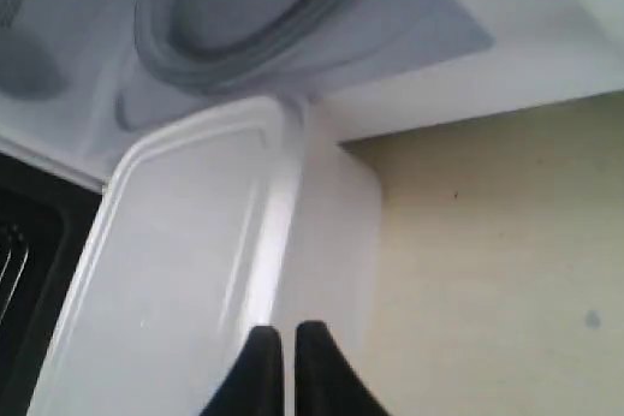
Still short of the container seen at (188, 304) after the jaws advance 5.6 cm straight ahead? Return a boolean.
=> true
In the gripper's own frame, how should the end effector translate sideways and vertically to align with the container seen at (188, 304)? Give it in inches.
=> Shift 1.2 in to the left and 1.0 in down.
